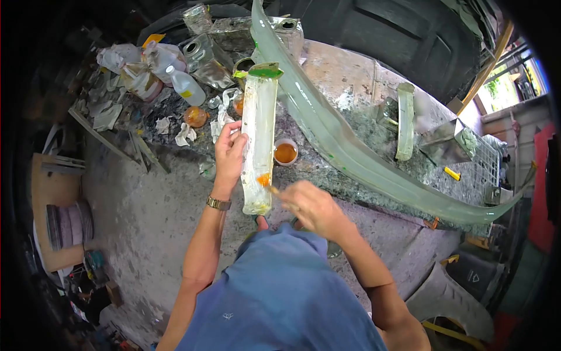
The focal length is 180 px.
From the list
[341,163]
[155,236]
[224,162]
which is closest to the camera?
[224,162]

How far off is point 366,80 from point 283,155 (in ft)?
1.734

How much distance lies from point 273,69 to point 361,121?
46.0cm

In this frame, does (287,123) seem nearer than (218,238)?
No

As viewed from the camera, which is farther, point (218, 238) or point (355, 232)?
point (218, 238)

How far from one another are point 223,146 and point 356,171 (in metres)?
0.470

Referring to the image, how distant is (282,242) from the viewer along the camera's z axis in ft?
1.439

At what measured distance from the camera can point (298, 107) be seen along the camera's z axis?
512 mm

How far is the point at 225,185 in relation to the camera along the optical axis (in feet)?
1.049

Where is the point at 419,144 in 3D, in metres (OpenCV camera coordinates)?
(0.607, -0.161, 0.642)

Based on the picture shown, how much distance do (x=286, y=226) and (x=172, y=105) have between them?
73.3cm

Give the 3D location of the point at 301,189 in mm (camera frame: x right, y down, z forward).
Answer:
(23, 16, 279)

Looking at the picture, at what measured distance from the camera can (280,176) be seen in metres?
0.660

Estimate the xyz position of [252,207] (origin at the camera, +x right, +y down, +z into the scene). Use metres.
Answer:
(-0.068, 0.055, 0.348)

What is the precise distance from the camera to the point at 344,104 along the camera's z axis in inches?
26.37

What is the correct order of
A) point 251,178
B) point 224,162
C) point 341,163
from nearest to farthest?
1. point 224,162
2. point 251,178
3. point 341,163

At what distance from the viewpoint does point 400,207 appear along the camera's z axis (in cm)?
63.4

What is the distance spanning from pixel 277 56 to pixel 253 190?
39.9 cm

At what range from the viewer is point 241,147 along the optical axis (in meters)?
0.319

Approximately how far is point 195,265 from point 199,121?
54.9cm

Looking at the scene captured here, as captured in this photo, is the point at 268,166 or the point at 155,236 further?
the point at 155,236

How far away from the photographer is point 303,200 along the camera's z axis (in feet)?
0.881

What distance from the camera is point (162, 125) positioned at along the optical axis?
62.0 cm
